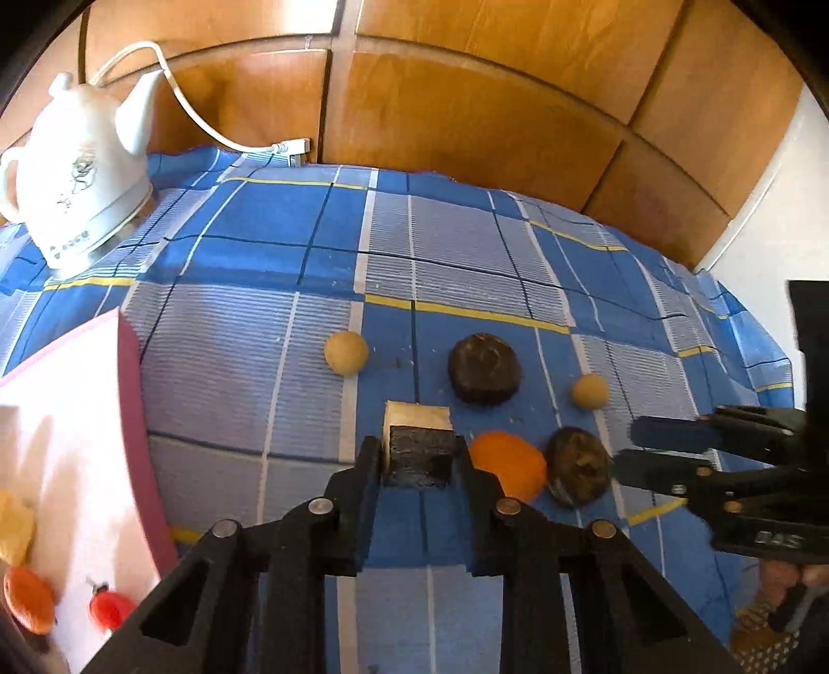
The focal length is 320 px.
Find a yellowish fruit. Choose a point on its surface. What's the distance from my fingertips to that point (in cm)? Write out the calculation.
Where the fingertips would meet: at (411, 444), depth ≈ 13.1 cm
Yellowish fruit: at (346, 349), depth ≈ 16.3 cm
Forward = object depth - fingertip depth = 16.3 - 13.1 = 3.2 cm
Right of the fingertips ≈ -3.3 cm
Down from the fingertips ≈ -4.1 cm
Distance = sqrt(forward^2 + right^2 + down^2) = sqrt(3.2^2 + (-3.3)^2 + (-4.1)^2) = 6.2 cm
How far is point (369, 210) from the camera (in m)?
0.264
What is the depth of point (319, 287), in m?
0.201
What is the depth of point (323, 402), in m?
0.161
